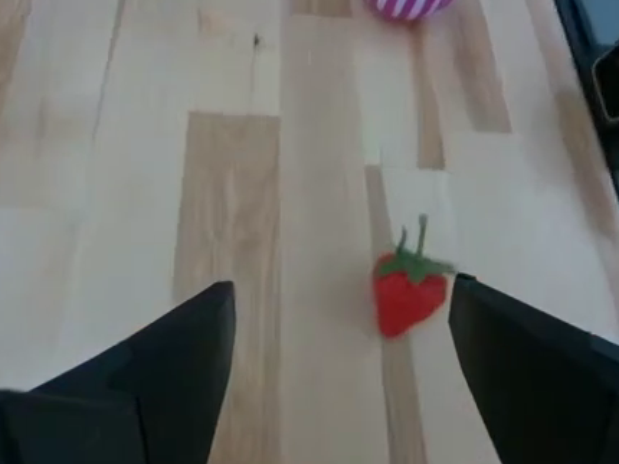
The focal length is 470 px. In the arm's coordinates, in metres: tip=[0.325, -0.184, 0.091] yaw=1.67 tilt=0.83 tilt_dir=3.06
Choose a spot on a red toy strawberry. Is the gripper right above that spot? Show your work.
Red toy strawberry: at (409, 280)
Going straight down, the gripper lands at: (278, 368)
Offset right in the picture ≈ 0.047 m
Offset up in the picture ≈ 0.028 m
Picture right, in the arm's axes = (cos(yaw), sin(yaw)) = (cos(1.67), sin(1.67)) = (-0.099, 0.995)
Picture up, in the arm's axes = (-sin(yaw), cos(yaw)) = (-0.995, -0.099)
Move = offset right * picture right + offset up * picture up = 0.047 * (-0.099, 0.995) + 0.028 * (-0.995, -0.099) = (-0.033, 0.044) m
Goal = tip + move = (0.325, -0.184) + (-0.033, 0.044) = (0.292, -0.140) m
Length of the move = sqrt((-0.033)^2 + 0.044^2) = 0.055 m
Lined up (within 0.02 m)? 0.055 >= 0.02, so no
